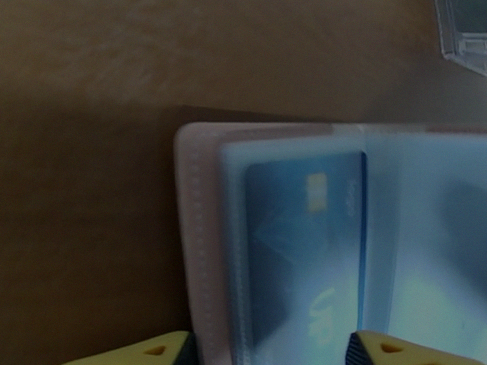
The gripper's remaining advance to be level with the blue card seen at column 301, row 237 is 23 millimeters.
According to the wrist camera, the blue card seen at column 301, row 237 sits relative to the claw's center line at 19 millimeters up.
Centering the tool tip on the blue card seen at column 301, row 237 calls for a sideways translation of 4 millimeters to the right.
